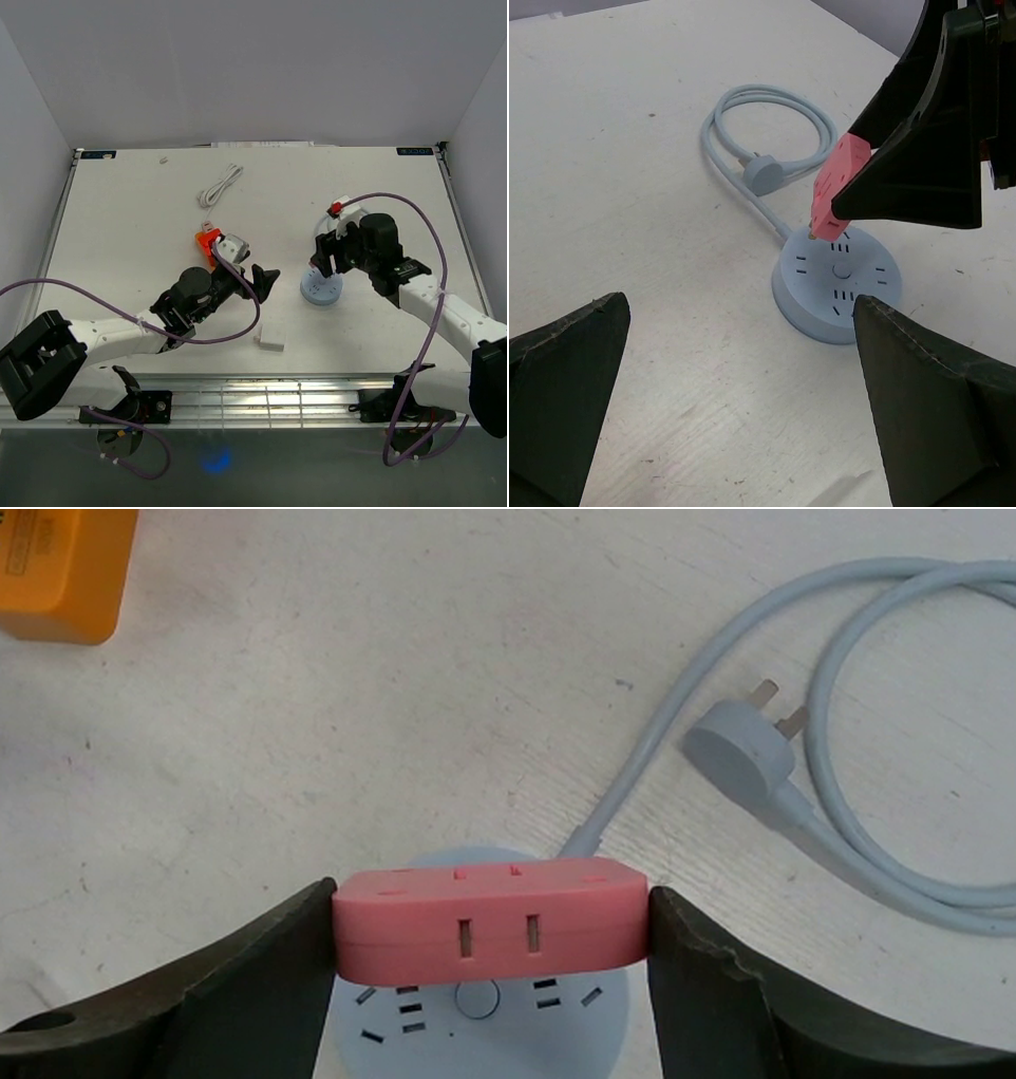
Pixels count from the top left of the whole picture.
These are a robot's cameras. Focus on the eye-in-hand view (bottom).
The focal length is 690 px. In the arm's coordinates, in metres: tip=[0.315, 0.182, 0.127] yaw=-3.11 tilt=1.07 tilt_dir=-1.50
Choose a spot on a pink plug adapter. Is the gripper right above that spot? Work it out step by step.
Pink plug adapter: at (488, 917)
Spot straight below the gripper: (492, 902)
Error right in the image ~ 0.001 m
Error up in the image ~ -0.004 m
Image right, in the arm's axes = (cos(yaw), sin(yaw)) = (cos(-3.11), sin(-3.11)) = (-1.000, -0.032)
Image up, in the arm's axes = (-sin(yaw), cos(yaw)) = (0.032, -1.000)
Move = error right * image right + error up * image up = 0.001 * (-1.000, -0.032) + (-0.004) * (0.032, -1.000) = (-0.001, 0.004) m
Goal = tip + move = (0.315, 0.182) + (-0.001, 0.004) = (0.314, 0.186) m
Distance to move = sqrt((-0.001)**2 + 0.004**2) = 0.004 m
Lined up (within 0.02 m)? 0.004 < 0.02, so yes
